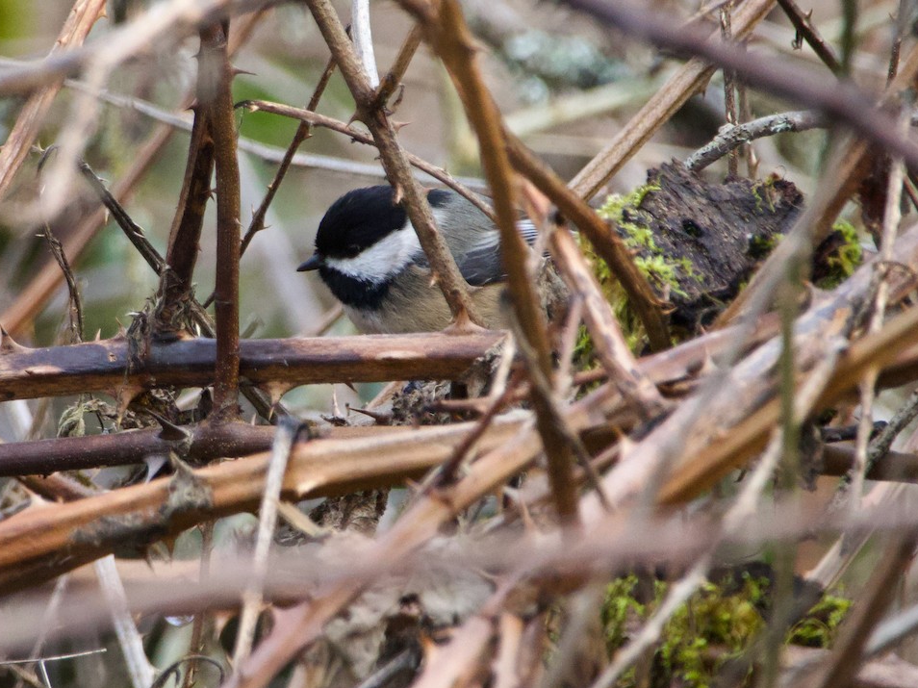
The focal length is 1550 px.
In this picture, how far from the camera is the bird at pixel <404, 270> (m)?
0.483 m.
